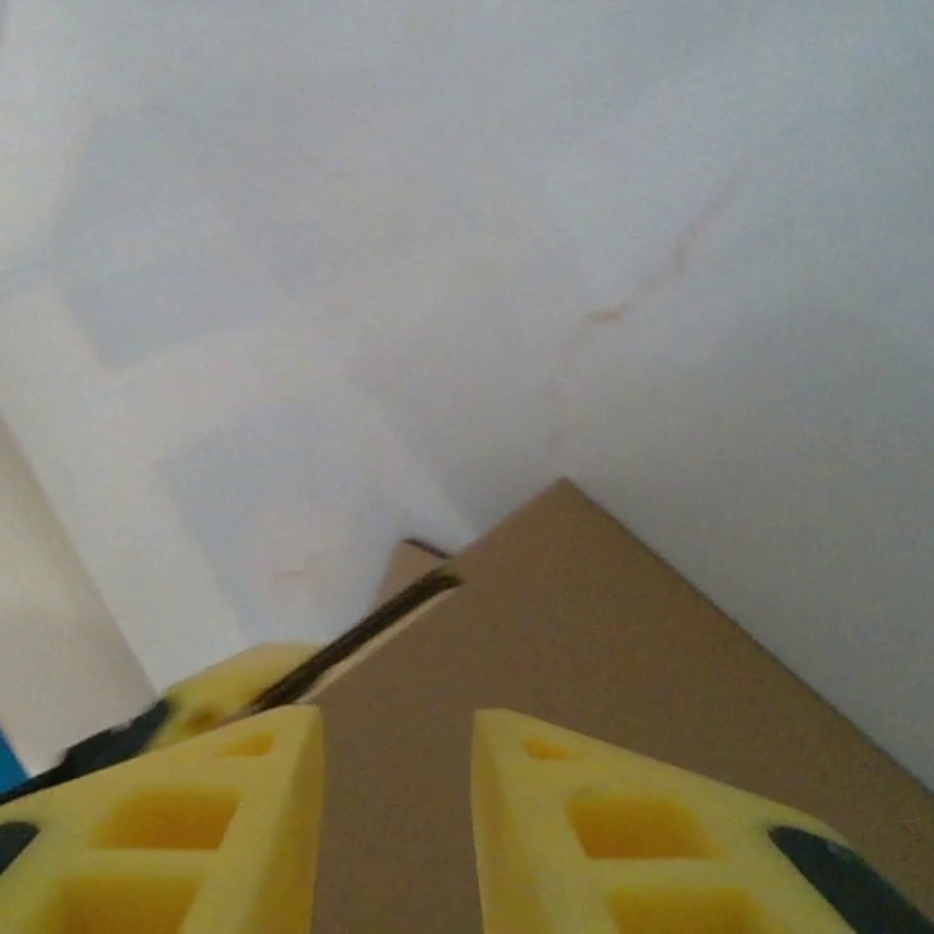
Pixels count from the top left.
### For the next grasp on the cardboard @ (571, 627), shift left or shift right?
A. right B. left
A.

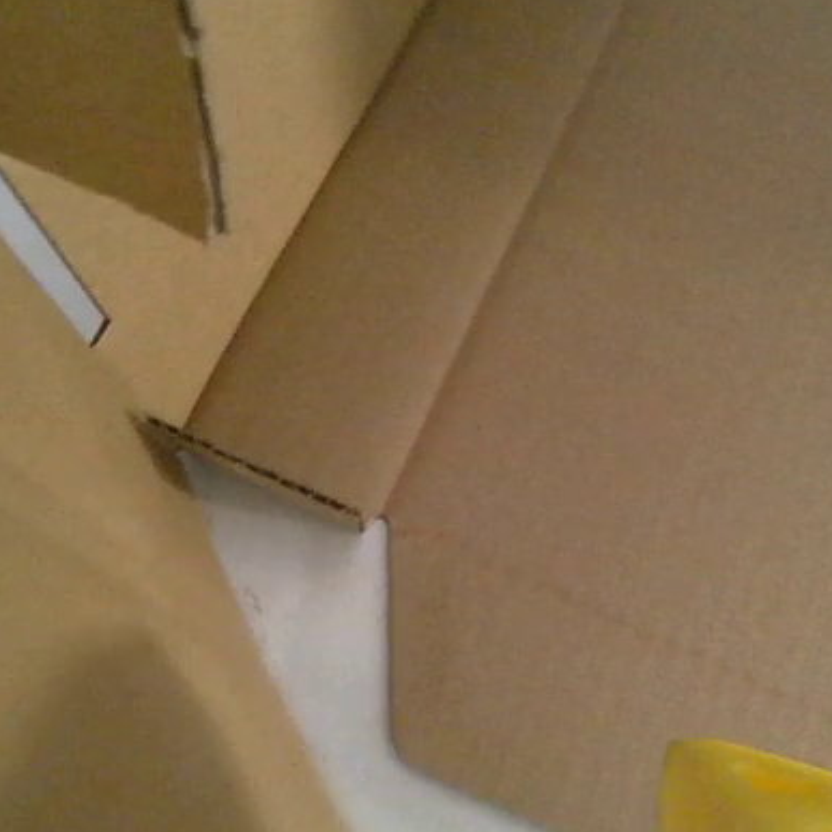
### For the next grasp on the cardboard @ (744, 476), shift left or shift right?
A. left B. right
B.

